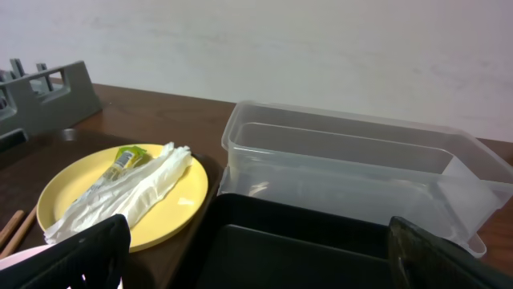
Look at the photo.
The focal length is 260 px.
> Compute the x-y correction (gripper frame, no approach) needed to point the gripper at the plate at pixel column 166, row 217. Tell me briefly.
Move the gripper 4.1 inches left and 5.3 inches down.
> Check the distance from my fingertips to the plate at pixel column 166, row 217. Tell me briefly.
The plate at pixel column 166, row 217 is 9.4 inches away.
